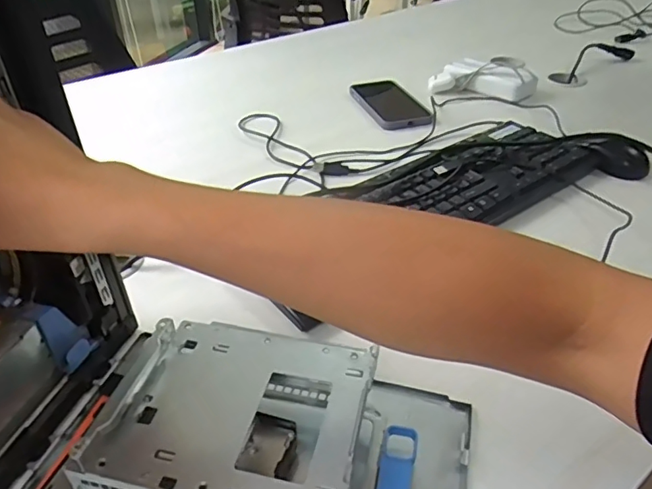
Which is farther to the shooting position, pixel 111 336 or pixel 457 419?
pixel 111 336

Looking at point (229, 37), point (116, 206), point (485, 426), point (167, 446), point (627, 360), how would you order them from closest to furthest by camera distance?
point (627, 360)
point (116, 206)
point (167, 446)
point (485, 426)
point (229, 37)

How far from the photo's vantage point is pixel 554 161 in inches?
24.69

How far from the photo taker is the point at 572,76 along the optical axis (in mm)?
923

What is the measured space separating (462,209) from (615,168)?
25.1 centimetres

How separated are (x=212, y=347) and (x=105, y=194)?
156mm

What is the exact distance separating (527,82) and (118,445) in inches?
30.83

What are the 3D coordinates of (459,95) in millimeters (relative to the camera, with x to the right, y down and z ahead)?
(218, -244, 857)

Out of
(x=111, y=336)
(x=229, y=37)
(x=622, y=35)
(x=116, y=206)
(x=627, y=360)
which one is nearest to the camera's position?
(x=627, y=360)

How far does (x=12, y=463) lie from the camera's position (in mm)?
334

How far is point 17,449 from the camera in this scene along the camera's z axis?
339mm

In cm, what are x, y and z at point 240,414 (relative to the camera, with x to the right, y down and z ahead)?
(-5.3, 10.6, 32.4)

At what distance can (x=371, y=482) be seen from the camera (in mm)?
316

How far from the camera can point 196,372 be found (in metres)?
0.346

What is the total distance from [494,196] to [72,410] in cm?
44.2

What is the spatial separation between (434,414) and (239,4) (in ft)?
5.253

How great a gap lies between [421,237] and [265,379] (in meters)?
0.159

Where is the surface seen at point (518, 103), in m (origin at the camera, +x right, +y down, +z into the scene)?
(0.301, -0.221, 0.820)

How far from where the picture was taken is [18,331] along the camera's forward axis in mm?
347

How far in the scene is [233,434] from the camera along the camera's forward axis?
312 mm

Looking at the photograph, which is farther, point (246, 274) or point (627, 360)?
point (246, 274)

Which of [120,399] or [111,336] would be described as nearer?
[120,399]

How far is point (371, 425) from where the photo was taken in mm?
349
